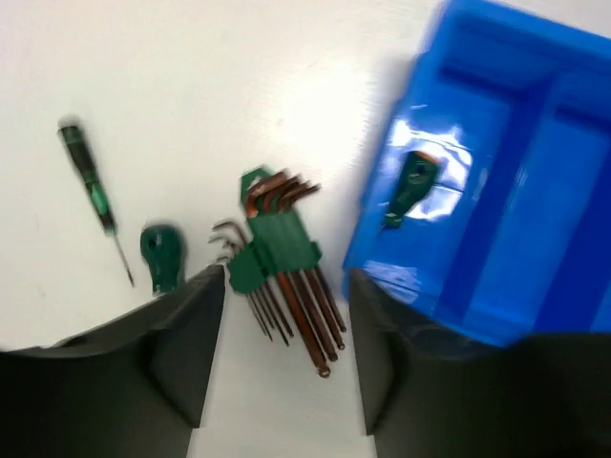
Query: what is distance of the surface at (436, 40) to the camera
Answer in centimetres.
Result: 22.0 centimetres.
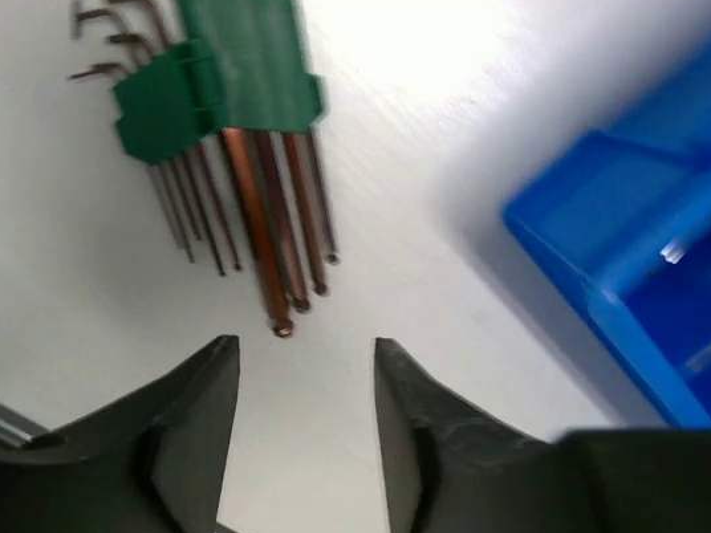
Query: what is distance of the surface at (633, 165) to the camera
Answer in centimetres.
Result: 20.3 centimetres.
